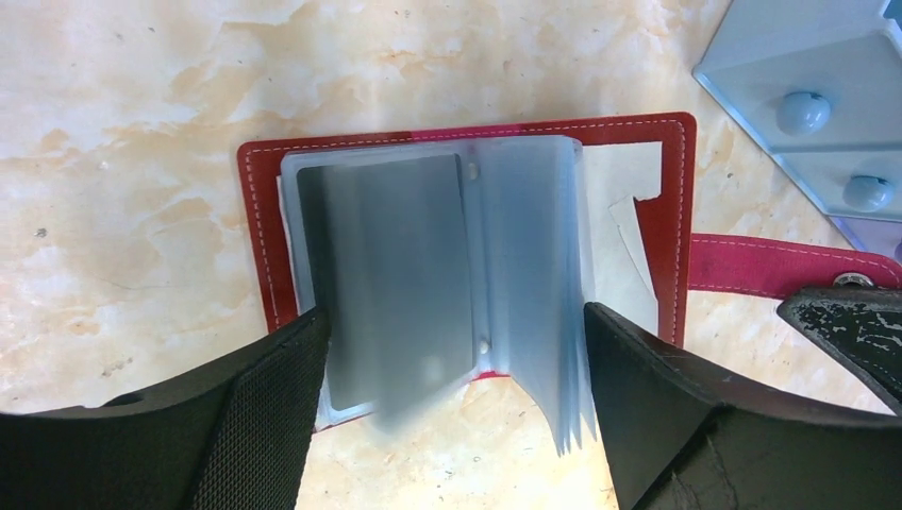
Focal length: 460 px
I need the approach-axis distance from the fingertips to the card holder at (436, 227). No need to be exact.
approx. 3 centimeters
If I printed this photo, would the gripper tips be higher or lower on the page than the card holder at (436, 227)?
lower
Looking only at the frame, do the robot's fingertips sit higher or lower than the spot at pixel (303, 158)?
lower
